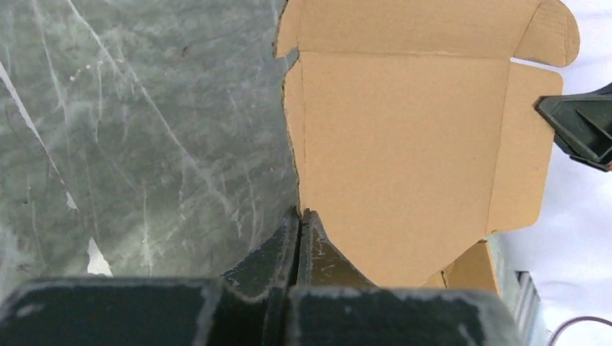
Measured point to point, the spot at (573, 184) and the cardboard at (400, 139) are 56.5 cm apart.
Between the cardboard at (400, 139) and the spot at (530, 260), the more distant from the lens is the spot at (530, 260).
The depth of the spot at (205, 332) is 3.3 cm.
